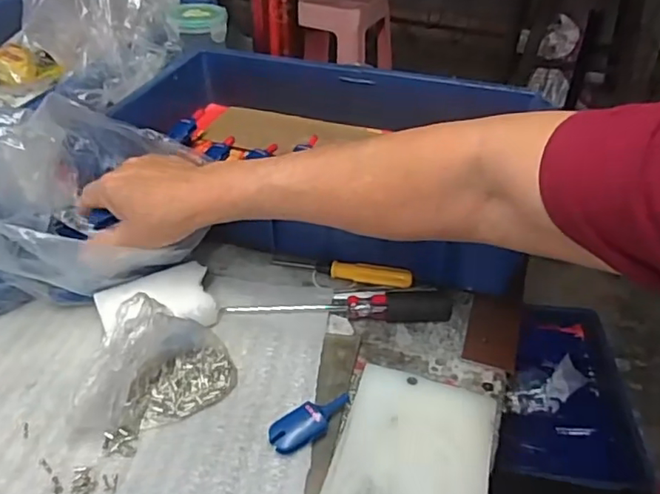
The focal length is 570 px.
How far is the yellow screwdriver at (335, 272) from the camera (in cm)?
48.5
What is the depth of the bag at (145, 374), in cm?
37.3
